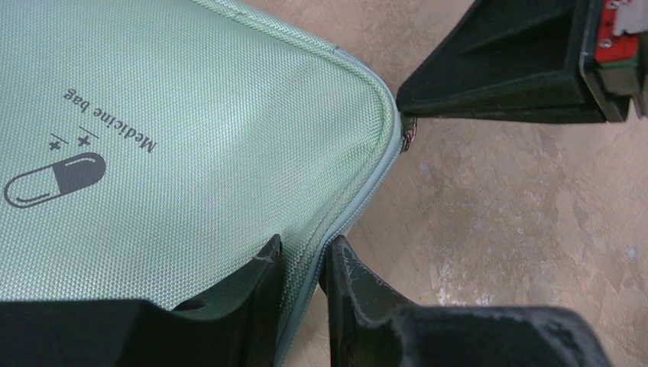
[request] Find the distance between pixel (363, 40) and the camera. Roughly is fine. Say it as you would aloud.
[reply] Twenty-seven centimetres.
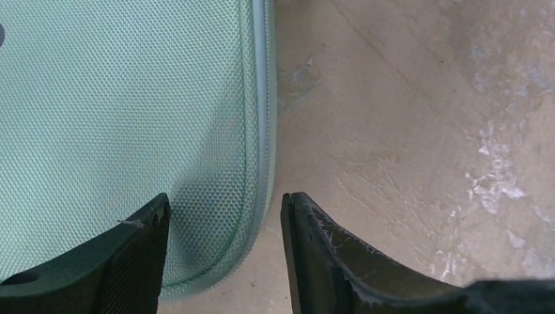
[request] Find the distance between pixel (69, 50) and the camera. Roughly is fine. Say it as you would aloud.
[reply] Seventeen centimetres.
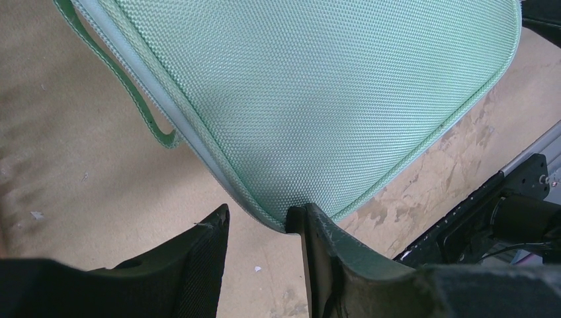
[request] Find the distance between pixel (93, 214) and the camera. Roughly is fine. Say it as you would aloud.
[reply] Nineteen centimetres.
